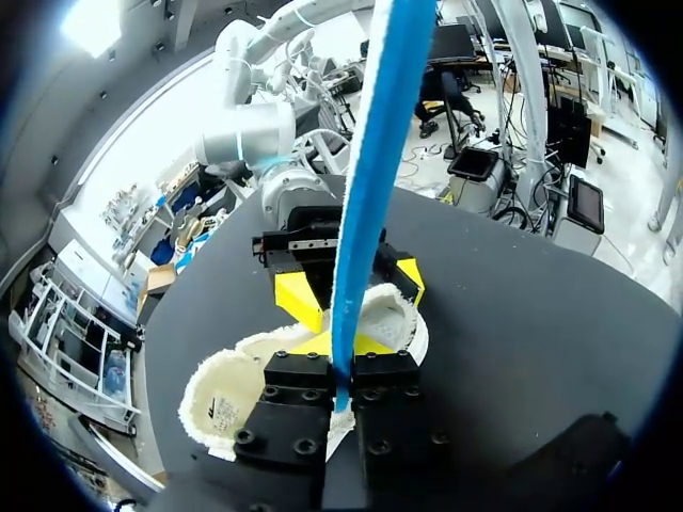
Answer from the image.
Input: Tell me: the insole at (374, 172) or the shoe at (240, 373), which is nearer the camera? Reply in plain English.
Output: Weighing the insole at (374, 172) against the shoe at (240, 373) for camera distance, the nearer is the insole.
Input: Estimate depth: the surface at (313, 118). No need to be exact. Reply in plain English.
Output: The surface at (313, 118) lies at roughly 121 centimetres from the camera.
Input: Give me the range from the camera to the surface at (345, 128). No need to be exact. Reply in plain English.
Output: The distance between the lens and the surface at (345, 128) is 192 centimetres.
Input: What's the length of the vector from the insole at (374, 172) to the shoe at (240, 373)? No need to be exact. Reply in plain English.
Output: The distance from the insole at (374, 172) to the shoe at (240, 373) is 14 centimetres.
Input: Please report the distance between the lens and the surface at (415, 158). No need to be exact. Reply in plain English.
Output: In this image, the depth of the surface at (415, 158) is roughly 171 centimetres.
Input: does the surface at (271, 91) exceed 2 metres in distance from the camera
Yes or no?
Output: no
